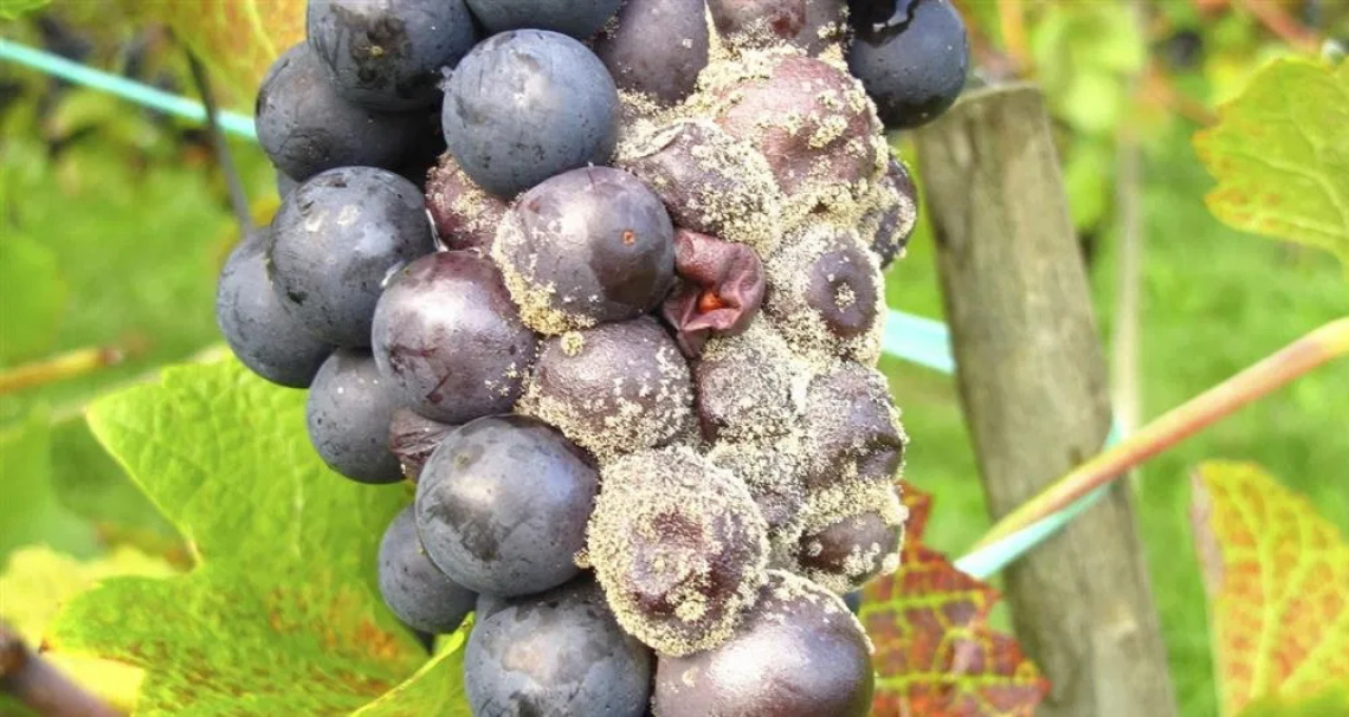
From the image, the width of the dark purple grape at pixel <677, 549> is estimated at 15 millimetres.
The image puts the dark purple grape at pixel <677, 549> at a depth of 156 millimetres.
